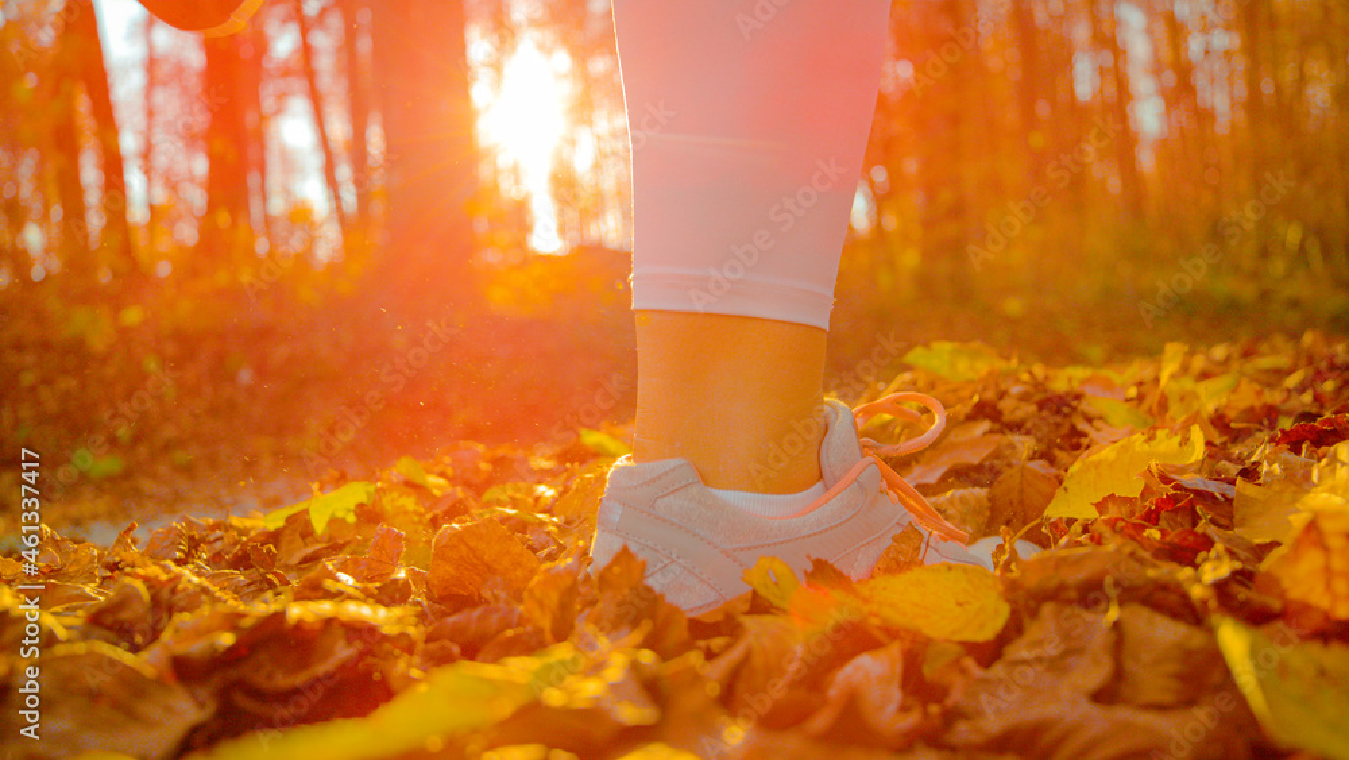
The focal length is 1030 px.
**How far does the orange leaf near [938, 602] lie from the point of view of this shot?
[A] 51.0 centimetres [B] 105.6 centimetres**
A

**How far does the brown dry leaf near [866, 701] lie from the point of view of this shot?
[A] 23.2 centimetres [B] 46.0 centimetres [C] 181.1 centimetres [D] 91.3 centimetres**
B

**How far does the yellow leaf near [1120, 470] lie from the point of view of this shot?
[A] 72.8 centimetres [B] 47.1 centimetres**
A

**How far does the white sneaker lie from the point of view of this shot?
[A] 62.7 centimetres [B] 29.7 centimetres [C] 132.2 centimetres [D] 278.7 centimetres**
A

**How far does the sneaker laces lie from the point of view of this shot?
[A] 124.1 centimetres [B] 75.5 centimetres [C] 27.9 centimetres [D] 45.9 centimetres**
B

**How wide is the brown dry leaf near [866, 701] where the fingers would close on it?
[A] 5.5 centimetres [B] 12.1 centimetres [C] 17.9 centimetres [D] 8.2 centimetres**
A

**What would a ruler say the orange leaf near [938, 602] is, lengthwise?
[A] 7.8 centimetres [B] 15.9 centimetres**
A

